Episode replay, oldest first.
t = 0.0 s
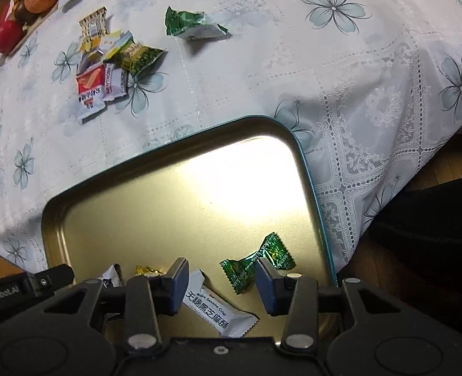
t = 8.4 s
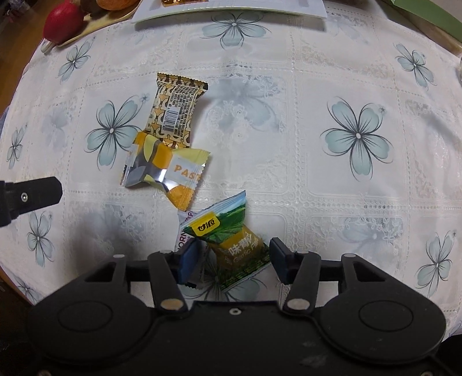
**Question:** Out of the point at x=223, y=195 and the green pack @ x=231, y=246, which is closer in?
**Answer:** The nearer one is the green pack @ x=231, y=246.

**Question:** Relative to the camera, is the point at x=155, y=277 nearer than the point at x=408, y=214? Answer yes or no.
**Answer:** Yes.

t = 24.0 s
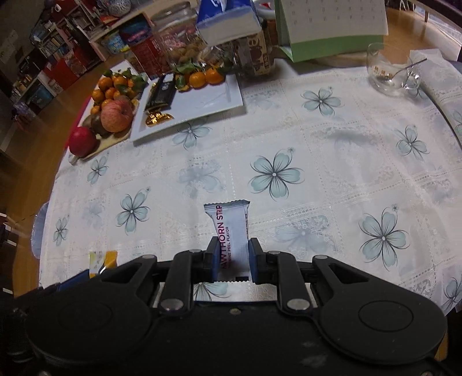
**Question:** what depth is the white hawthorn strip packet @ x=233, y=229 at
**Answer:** Looks like 0.14 meters.

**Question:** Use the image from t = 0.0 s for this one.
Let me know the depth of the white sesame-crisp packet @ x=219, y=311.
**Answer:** Around 0.22 meters.

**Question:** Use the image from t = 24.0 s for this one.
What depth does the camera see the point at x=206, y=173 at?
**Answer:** Approximately 0.34 meters.

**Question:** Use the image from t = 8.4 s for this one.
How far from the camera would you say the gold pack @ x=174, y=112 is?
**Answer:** Close to 0.17 meters.

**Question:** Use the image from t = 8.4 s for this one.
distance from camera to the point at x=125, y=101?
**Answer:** It's roughly 0.19 meters from the lens.

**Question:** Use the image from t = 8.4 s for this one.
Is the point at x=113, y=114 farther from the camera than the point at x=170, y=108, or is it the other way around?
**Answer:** It would be the point at x=113, y=114.

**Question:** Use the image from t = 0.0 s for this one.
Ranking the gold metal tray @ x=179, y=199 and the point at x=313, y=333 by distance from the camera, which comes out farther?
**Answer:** The gold metal tray @ x=179, y=199 is deeper.

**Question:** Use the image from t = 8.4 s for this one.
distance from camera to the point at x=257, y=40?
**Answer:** About 0.19 meters from the camera.

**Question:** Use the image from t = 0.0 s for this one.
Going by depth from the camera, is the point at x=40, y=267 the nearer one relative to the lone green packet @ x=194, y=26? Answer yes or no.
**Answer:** No.

